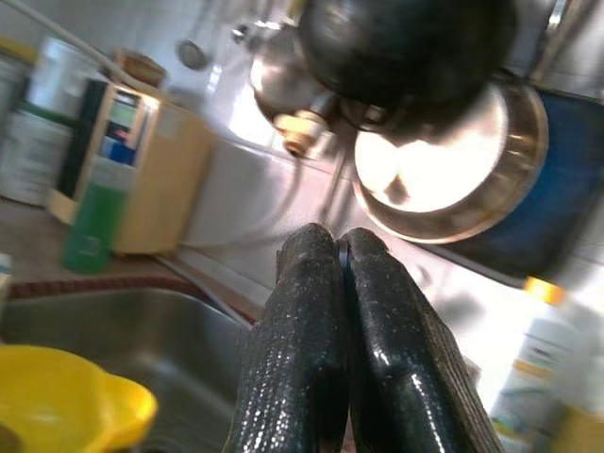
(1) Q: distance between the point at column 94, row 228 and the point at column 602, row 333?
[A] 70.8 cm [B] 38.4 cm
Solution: A
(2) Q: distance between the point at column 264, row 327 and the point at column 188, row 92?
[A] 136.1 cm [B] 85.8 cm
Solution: B
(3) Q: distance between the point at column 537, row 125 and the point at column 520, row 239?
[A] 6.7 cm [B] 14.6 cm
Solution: B
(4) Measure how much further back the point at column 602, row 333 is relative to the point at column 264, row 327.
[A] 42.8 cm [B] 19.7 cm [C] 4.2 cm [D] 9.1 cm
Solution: A
